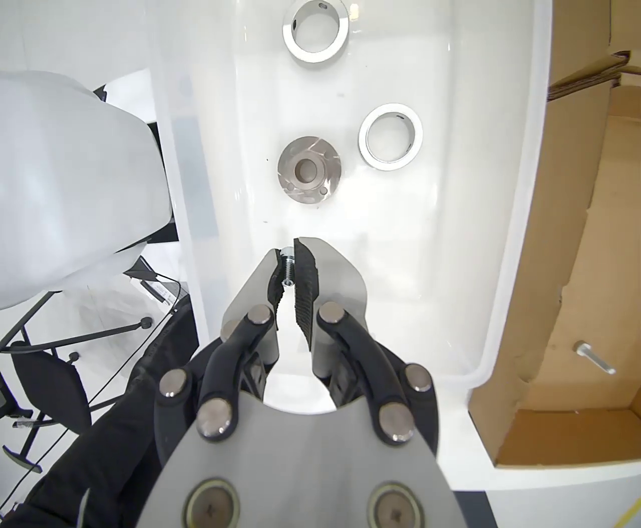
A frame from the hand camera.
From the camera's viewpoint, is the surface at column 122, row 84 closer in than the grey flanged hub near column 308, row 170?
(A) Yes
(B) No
B
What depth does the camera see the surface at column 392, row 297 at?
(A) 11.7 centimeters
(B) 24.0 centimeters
B
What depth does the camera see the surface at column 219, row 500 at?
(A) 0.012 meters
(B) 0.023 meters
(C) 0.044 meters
C
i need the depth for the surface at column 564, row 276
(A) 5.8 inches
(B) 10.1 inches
A
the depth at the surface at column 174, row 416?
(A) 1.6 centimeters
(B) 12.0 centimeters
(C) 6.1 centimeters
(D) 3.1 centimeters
C
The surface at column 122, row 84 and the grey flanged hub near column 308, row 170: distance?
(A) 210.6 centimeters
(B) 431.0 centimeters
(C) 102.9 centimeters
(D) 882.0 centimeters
C
